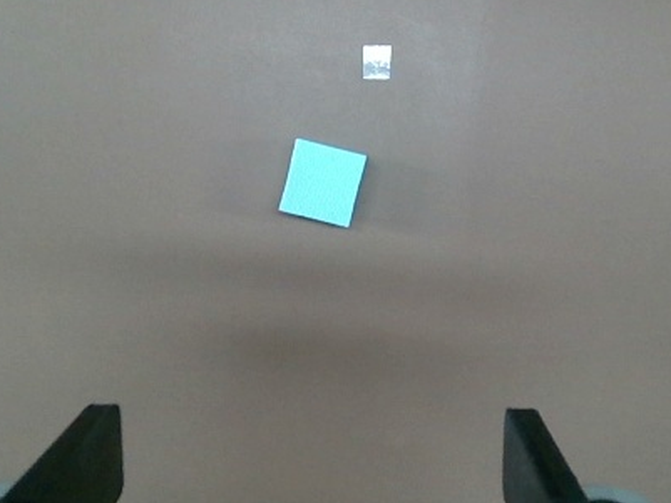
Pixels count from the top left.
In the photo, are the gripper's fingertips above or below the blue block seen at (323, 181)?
Below.
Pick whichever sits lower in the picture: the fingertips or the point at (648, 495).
The point at (648, 495).
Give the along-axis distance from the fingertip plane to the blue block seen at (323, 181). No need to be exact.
0.37 m.
